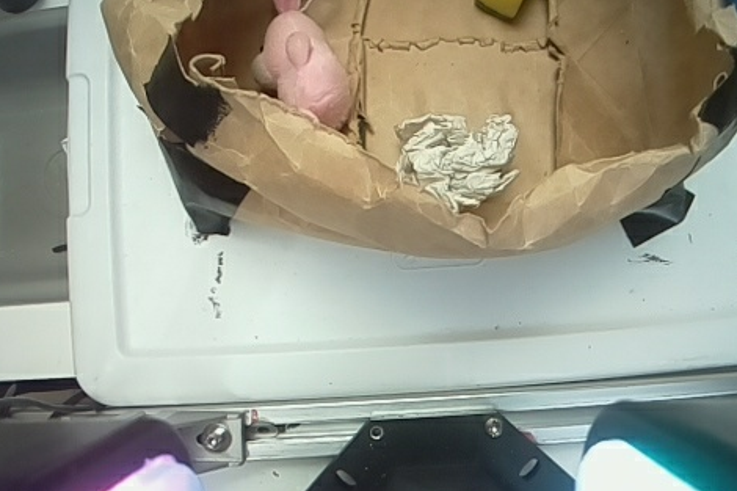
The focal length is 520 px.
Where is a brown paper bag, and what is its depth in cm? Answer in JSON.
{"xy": [610, 60], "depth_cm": 28.2}
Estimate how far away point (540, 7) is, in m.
0.285
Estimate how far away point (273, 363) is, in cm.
28.1
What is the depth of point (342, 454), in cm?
26.8
